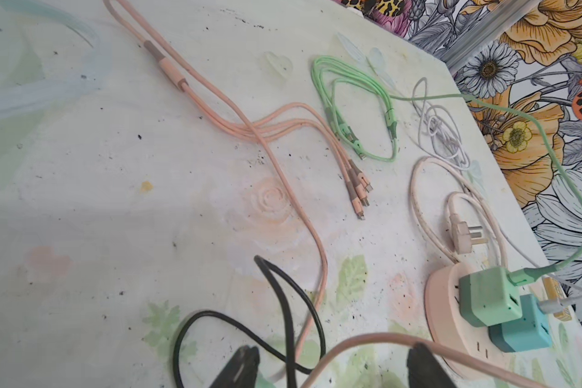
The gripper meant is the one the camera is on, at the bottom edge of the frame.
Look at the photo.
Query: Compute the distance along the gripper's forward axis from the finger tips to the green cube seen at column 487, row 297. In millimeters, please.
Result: approximately 141 millimetres
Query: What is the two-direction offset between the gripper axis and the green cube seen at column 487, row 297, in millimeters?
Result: 140 millimetres right / 116 millimetres down
